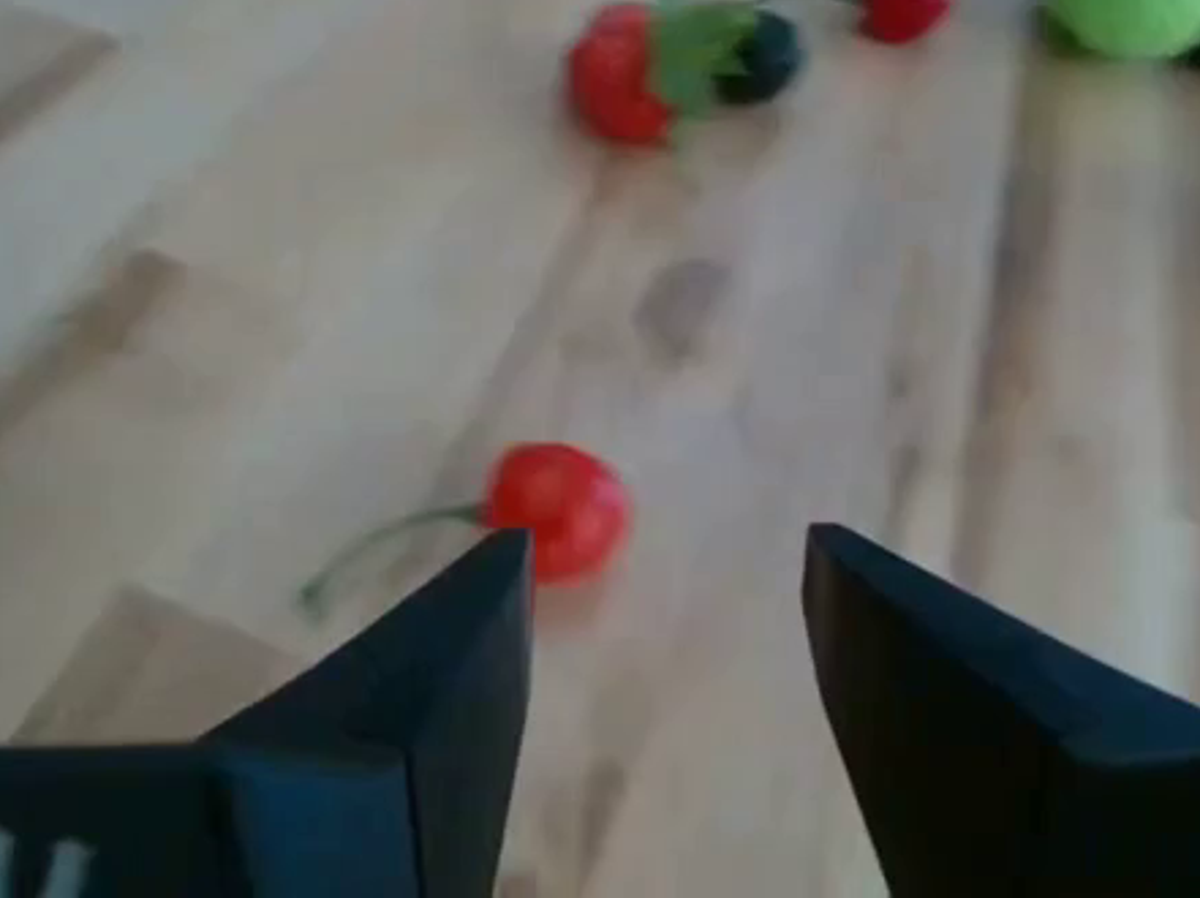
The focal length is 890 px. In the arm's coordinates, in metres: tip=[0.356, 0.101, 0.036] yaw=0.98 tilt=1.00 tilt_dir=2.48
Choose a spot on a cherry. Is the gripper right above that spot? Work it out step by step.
Cherry: at (556, 510)
Where the gripper would land: (626, 687)
Offset right in the picture ≈ -0.014 m
Offset up in the picture ≈ 0.022 m
Picture right, in the arm's axes = (cos(yaw), sin(yaw)) = (cos(0.98), sin(0.98)) = (0.557, 0.830)
Picture up, in the arm's axes = (-sin(yaw), cos(yaw)) = (-0.830, 0.557)
Move = offset right × picture right + offset up × picture up = -0.014 × (0.557, 0.830) + 0.022 × (-0.830, 0.557) = (-0.026, 0.001) m
Target = tip + move = (0.356, 0.101) + (-0.026, 0.001) = (0.330, 0.102) m
Distance to move = √((-0.026)² + 0.001²) = 0.026 m
Lined up (within 0.02 m)? 0.026 ≥ 0.02, so no
